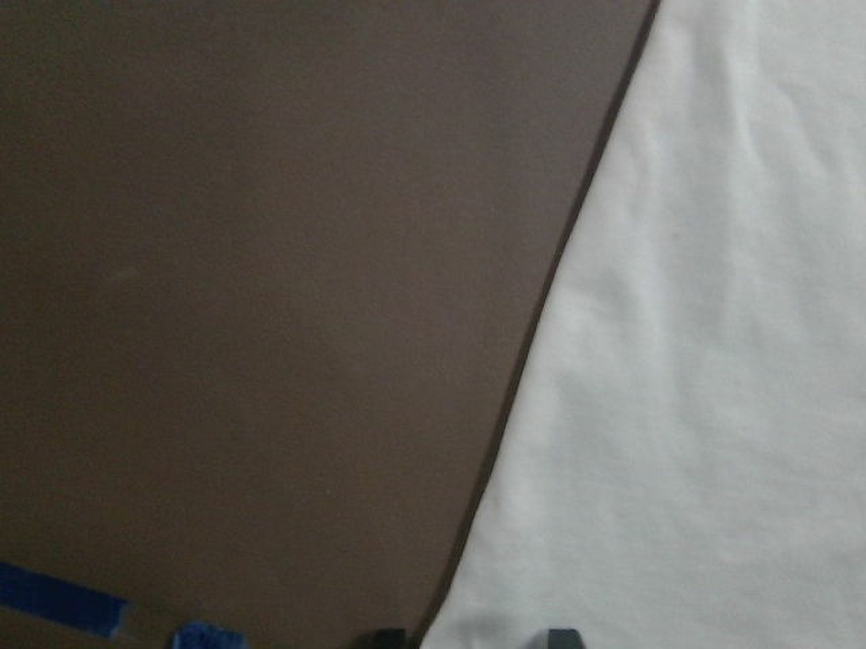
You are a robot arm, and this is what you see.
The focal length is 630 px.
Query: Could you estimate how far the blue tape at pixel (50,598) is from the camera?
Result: 14.5 cm
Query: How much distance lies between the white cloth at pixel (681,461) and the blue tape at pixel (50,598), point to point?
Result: 15.4 cm
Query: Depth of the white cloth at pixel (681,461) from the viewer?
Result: 15.8 cm
